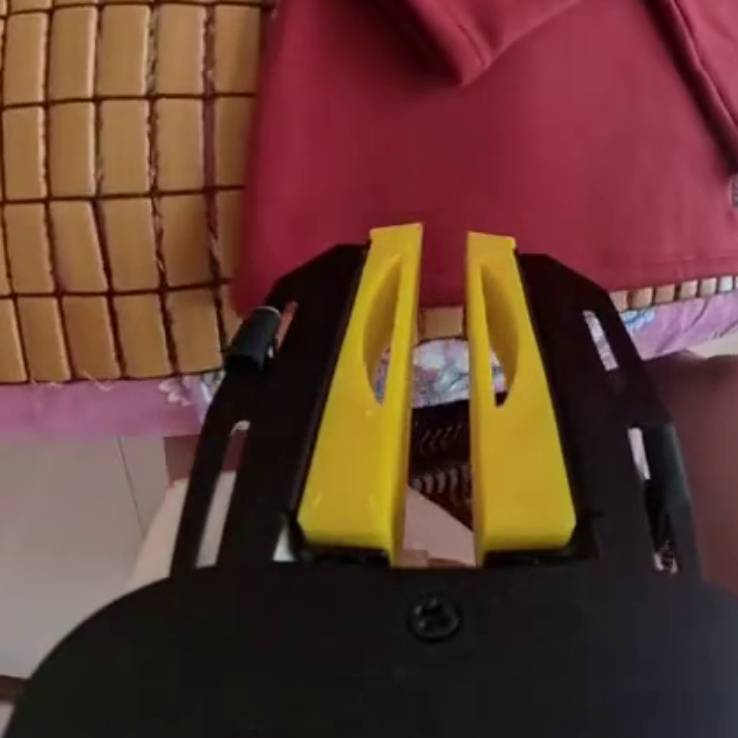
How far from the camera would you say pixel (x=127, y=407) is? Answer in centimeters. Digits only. 22.9
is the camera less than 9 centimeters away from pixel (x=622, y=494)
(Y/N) Y
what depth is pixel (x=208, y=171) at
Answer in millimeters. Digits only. 188
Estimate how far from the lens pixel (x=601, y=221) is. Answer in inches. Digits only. 9.3
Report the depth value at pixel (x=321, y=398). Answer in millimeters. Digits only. 84
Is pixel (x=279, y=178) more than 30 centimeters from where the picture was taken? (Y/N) N
